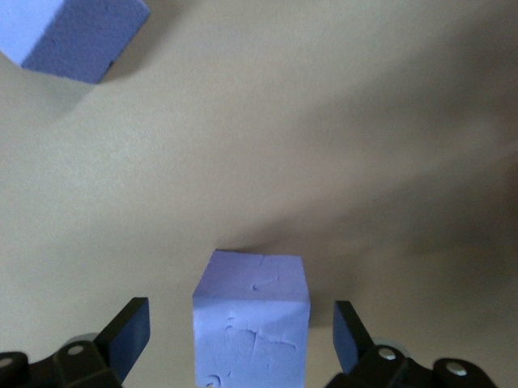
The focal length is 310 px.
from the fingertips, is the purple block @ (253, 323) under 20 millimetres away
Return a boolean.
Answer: True
